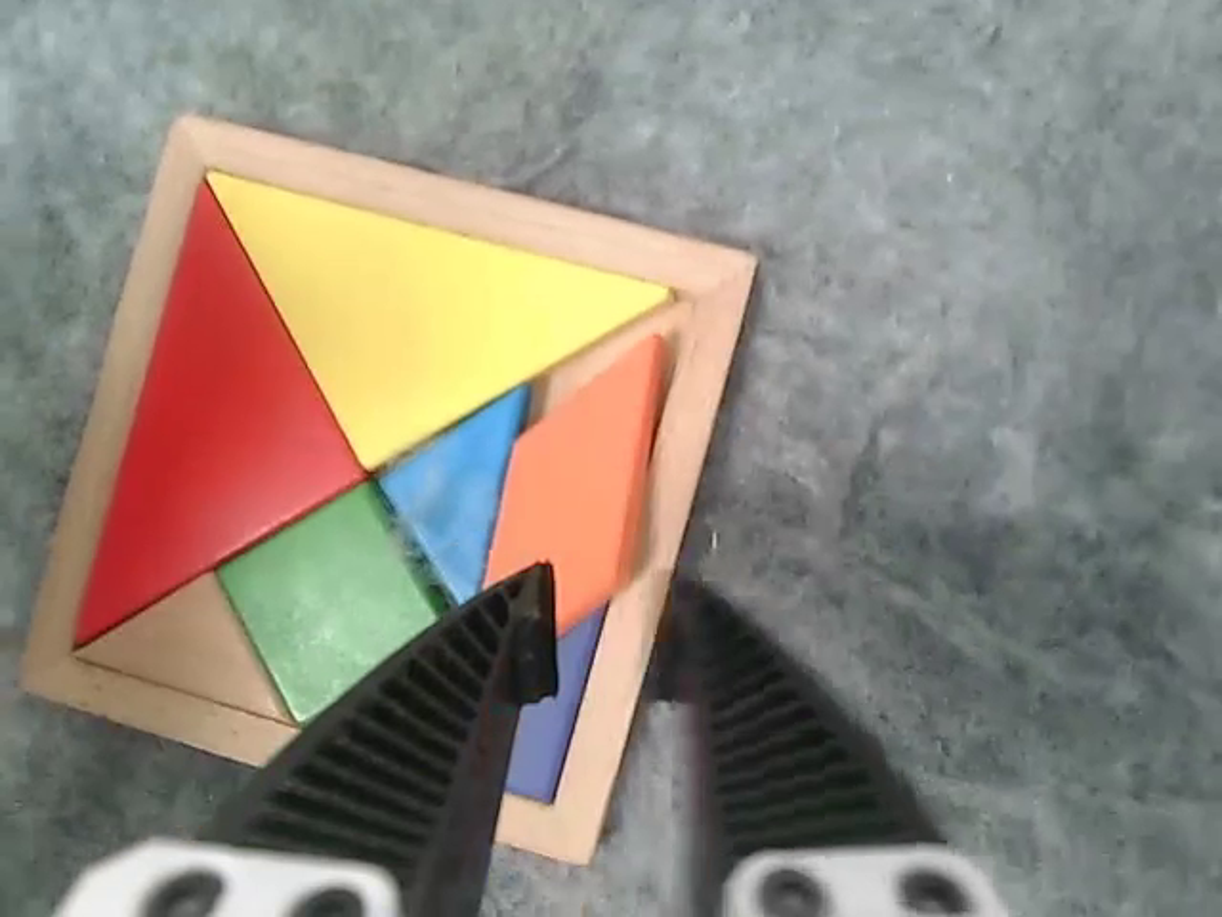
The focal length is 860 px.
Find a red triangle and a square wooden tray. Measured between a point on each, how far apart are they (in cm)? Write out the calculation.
Red triangle: at (210, 440), depth: about 17.2 cm
Square wooden tray: at (692, 409), depth: about 16.4 cm
Gap in the image plane: about 9.5 cm
Depth gap = 17.2 - 16.4 = 0.8 cm
Distance = sqrt(gap in the image plane^2 + depth gap^2) = sqrt(9.5^2 + 0.8^2) = 9.5 cm
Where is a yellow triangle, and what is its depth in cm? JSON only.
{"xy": [411, 318], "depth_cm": 16.8}
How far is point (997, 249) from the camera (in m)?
0.168
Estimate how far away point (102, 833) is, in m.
0.184
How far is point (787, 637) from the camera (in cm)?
17.2
